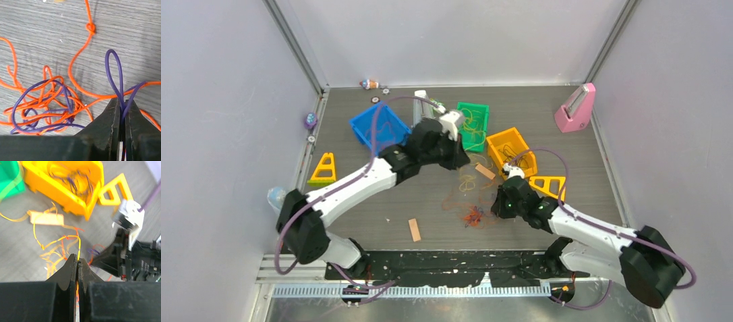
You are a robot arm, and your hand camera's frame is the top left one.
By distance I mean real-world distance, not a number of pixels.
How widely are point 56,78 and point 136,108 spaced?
96 millimetres

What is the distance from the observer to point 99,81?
0.17 meters

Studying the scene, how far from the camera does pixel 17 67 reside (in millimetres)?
218

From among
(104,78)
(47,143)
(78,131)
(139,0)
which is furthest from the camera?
(78,131)

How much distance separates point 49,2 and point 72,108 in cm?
9.3

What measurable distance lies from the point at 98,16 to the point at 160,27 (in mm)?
49

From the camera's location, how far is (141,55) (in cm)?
14.7

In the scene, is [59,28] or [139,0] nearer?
[139,0]

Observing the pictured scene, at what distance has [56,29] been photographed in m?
0.18

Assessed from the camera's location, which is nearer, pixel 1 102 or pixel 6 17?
pixel 6 17

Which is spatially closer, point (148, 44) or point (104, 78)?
point (148, 44)

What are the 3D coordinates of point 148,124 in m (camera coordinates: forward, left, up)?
(0.090, -0.031, -0.020)

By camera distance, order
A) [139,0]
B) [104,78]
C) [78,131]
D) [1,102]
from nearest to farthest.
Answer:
1. [139,0]
2. [104,78]
3. [78,131]
4. [1,102]

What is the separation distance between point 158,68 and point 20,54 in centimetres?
13.2

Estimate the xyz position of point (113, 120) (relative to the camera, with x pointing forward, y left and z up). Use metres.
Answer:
(0.099, -0.016, -0.019)

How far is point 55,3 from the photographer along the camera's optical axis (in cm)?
17.7

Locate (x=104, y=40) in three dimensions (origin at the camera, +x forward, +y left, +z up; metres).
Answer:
(0.161, -0.019, 0.031)

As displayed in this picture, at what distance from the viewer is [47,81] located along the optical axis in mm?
190

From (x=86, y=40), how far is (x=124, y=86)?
0.157ft

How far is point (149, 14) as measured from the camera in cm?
13.7

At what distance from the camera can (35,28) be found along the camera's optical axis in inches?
7.65

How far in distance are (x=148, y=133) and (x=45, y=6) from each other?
14.4cm

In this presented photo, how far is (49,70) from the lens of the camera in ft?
0.65
